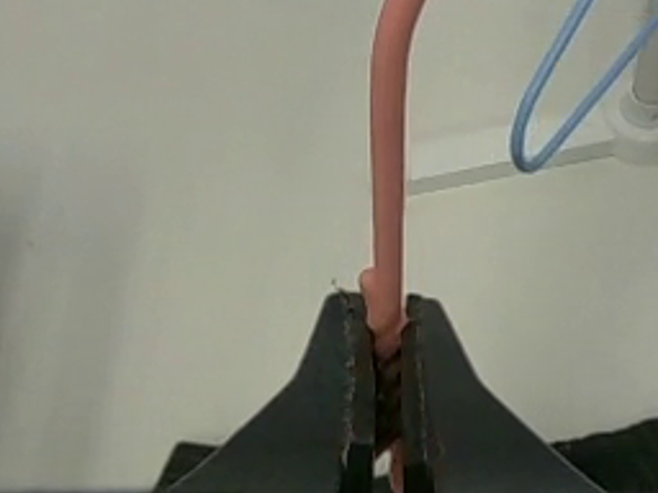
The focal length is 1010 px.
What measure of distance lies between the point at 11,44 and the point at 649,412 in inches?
22.35

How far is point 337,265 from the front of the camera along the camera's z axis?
2.168 ft

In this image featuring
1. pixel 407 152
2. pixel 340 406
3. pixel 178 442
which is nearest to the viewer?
pixel 340 406

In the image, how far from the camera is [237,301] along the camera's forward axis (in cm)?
65.9

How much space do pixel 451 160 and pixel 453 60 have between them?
10.9 centimetres

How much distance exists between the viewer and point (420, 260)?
0.65 metres

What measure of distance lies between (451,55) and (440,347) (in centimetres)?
64.7

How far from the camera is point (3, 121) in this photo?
30.59 inches

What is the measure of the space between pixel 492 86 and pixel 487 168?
0.09 m

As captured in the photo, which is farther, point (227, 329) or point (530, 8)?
point (530, 8)

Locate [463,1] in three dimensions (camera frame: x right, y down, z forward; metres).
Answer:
(0.106, -0.192, 0.772)

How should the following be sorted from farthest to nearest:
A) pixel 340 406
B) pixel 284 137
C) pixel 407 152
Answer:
pixel 284 137 → pixel 407 152 → pixel 340 406

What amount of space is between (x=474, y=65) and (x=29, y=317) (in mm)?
356

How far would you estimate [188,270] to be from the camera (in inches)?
26.66

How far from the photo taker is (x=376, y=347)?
12.2 centimetres

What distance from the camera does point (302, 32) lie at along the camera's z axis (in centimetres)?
78.1

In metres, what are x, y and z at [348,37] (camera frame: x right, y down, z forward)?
(0.016, -0.162, 0.770)

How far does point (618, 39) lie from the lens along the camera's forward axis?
72.7 cm

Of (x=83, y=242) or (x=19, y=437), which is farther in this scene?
(x=83, y=242)

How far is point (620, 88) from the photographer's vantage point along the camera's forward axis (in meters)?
0.68

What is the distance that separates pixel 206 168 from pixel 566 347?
283 mm

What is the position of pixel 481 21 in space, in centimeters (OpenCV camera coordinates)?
(11.8, -17.2, 75.7)

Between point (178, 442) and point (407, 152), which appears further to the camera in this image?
point (407, 152)
